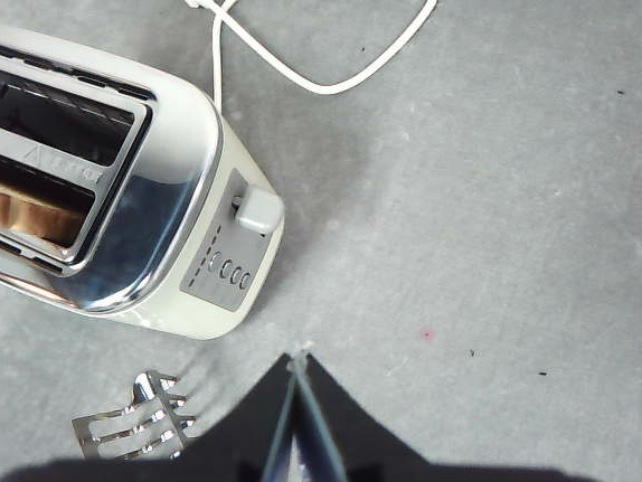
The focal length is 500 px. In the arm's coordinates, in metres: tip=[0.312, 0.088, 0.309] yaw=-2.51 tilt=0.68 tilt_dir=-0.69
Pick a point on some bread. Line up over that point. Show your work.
Bread: at (3, 201)
Spot straight below the gripper: (369, 399)
Error right in the image ≈ -0.173 m
Error up in the image ≈ 0.093 m
Image right, in the arm's axes = (cos(yaw), sin(yaw)) = (cos(-2.51), sin(-2.51)) = (-0.807, -0.590)
Image up, in the arm's axes = (-sin(yaw), cos(yaw)) = (0.590, -0.807)
Move = error right * image right + error up * image up = -0.173 * (-0.807, -0.590) + 0.093 * (0.590, -0.807) = (0.194, 0.027) m
Goal = tip + move = (0.312, 0.088) + (0.194, 0.027) = (0.506, 0.115) m
Distance to move = sqrt(0.194^2 + 0.027^2) = 0.196 m
Lined up already (within 0.02 m)? 0.196 >= 0.02, so no
